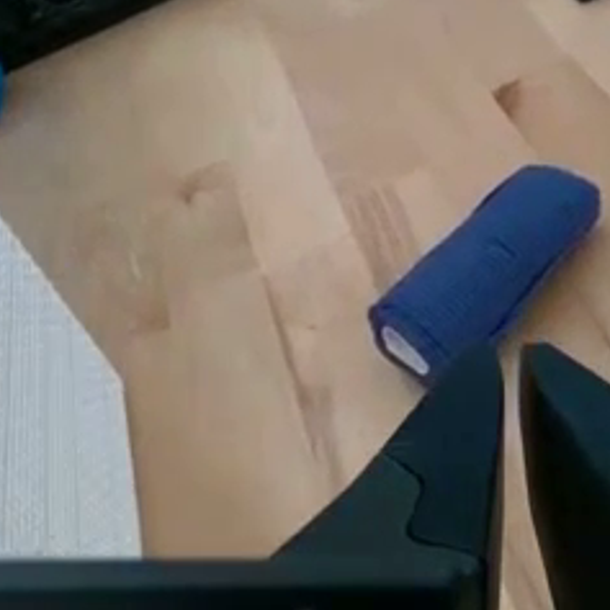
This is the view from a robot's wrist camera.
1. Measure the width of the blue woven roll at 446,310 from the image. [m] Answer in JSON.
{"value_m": 0.039}
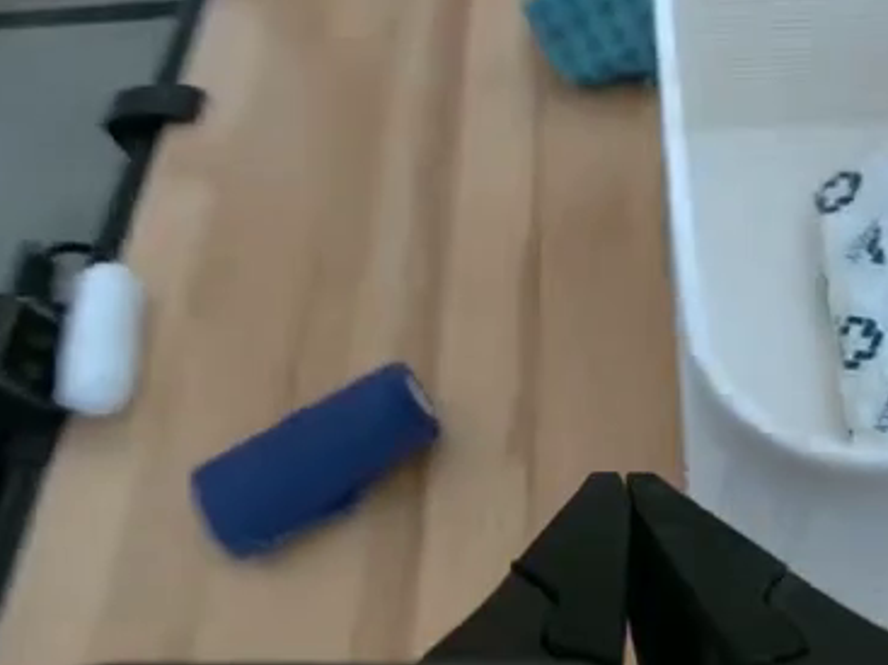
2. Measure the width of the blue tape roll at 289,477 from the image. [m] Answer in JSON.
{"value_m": 0.047}
